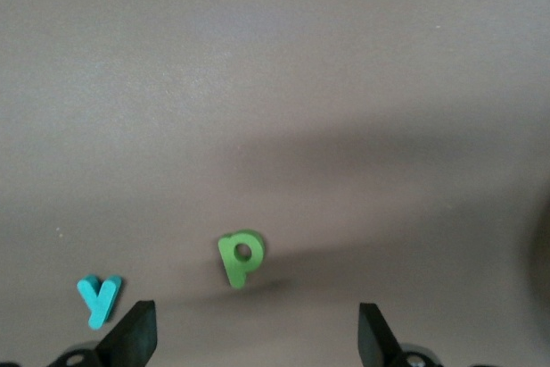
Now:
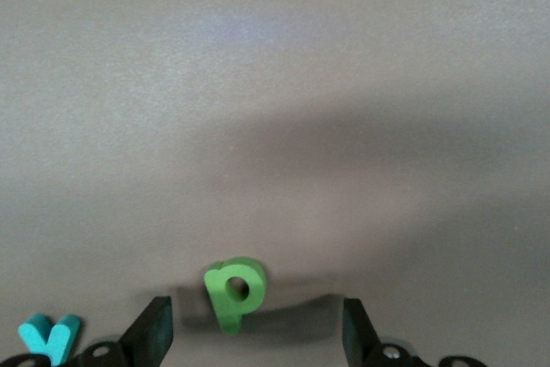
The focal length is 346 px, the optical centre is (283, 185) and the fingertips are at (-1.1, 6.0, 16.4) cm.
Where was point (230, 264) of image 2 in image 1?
[238, 234]
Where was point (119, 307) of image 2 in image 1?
[151, 269]
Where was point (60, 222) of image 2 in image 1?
[109, 204]
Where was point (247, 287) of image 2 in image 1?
[250, 251]
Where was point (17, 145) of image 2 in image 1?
[80, 145]
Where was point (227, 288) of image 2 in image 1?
[235, 251]
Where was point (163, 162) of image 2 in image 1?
[188, 158]
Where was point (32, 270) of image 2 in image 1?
[87, 240]
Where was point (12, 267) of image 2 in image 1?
[71, 238]
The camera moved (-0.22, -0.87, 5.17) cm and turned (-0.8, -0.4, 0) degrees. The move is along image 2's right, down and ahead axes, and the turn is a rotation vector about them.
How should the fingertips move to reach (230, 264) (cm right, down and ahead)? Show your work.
In image 1: (238, 234)
Lens distortion: small
With the camera's turn undone = (238, 234) rotated by (0.8, 0.4, 0) degrees = (241, 229)
Parallax in y = 229 − 264 = -35 px
Pixels from centre = 229 − 185 = 44 px
Depth = (focal length × move down − pixels from centre × move ahead) / parallax = (346 × (-0.87) − 44 × 5.17) / (-35) = (-301.02 − 227.48) / (-35) = -528.5 / (-35) = 15.1 cm
Right of the camera = (x − centre x) × depth / focal length = (230 − 283) × 15.1 / 346 = -2.3 cm
Down from the camera = (y − centre y) × depth / focal length = (264 − 185) × 15.1 / 346 = 3.4 cm
Offset = (right, down, depth) − fingertips = (-2.3, 3.4, 15.1) − (-1.1, 6.0, 16.4) = (-1.2, -2.6, -1.3) cm
If I closed now, would that point be between the fingertips? no
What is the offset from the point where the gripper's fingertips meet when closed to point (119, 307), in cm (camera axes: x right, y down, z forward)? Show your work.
In image 1: (151, 269)
Lens distortion: small
With the camera's turn undone = (151, 269) rotated by (0.8, 0.4, 0) degrees = (154, 264)
Parallax in y = 264 − 307 = -43 px
Pixels from centre = 264 − 185 = 79 px
Depth = (focal length × move down − pixels from centre × move ahead) / parallax = (346 × (-0.87) − 79 × 5.17) / (-43) = (-301.02 − 408.43) / (-43) = -709.45 / (-43) = 16.5 cm
Right of the camera = (x − centre x) × depth / focal length = (119 − 283) × 16.5 / 346 = -7.8 cm
Down from the camera = (y − centre y) × depth / focal length = (307 − 185) × 16.5 / 346 = 5.8 cm
Offset = (right, down, depth) − fingertips = (-7.8, 5.8, 16.5) − (-1.1, 6.0, 16.4) = (-6.7, -0.2, 0.1) cm
If I closed now, would that point be between the fingertips? no
